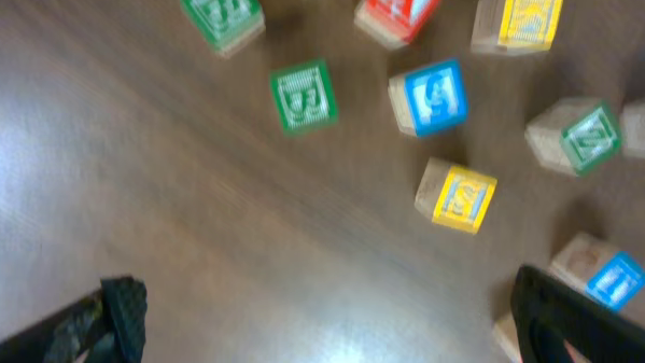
Query: Would the wooden cube at (572, 135) get closer to the centre if the camera's view shifted right?
Result: yes
Query: If a marble started at the wooden cube at (572, 135) and rolled straight toward the right edge of the photo, would it cross the photo's centre line?
Result: no
Query: Which way should the camera pan to bring the block at (519, 3) to the centre of the view, right or left?
Result: right
